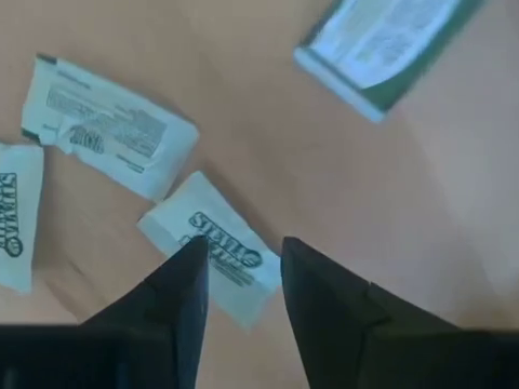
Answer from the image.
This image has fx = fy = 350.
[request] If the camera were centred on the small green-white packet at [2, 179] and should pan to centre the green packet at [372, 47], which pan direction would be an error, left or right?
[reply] left
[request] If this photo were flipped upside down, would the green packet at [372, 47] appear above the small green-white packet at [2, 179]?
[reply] no
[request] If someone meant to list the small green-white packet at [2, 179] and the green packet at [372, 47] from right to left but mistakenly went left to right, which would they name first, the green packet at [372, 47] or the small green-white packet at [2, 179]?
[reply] the small green-white packet
